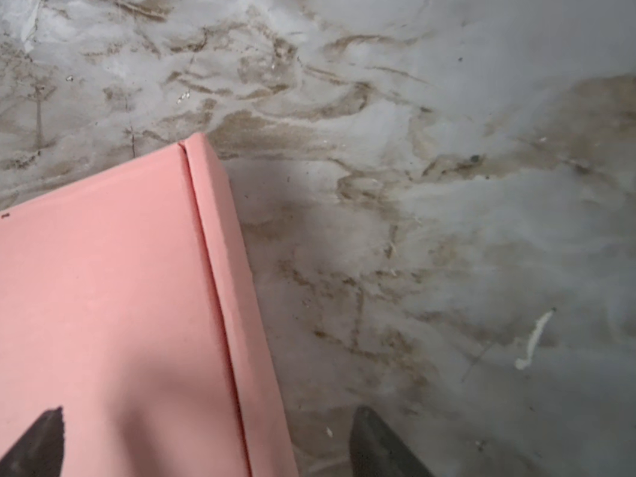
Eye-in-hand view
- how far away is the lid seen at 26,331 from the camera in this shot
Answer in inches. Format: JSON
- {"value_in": 4.2}
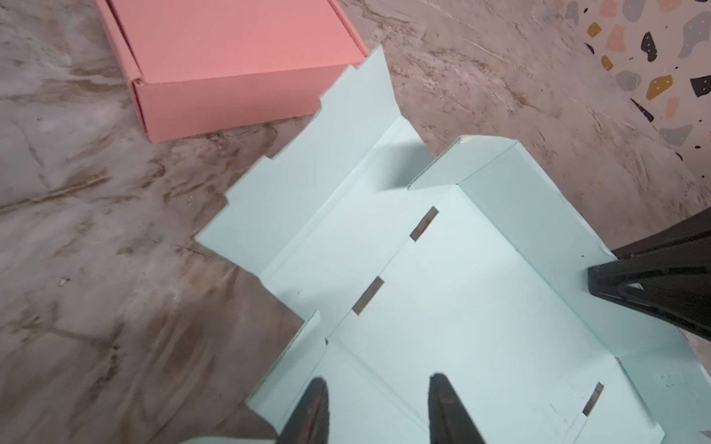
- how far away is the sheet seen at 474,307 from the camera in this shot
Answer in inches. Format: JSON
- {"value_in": 6.9}
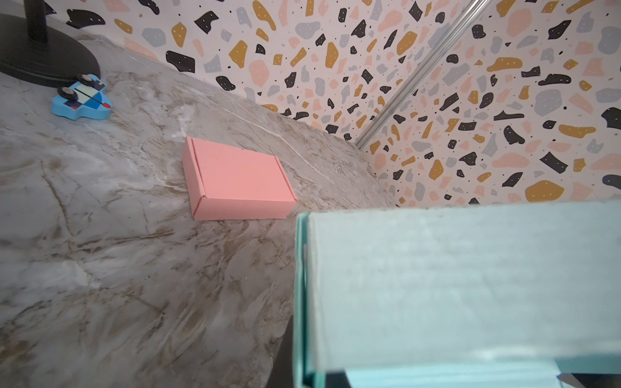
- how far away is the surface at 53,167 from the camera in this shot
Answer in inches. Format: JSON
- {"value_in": 8.9}
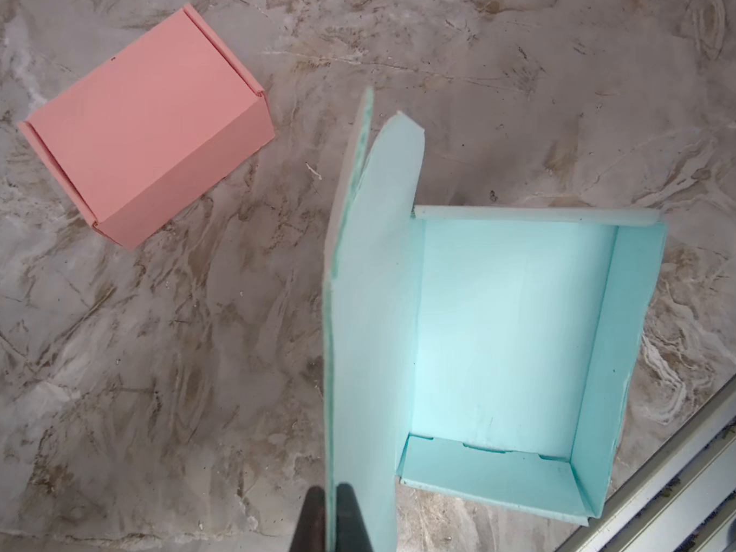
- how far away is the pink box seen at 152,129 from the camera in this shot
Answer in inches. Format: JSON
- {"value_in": 10.1}
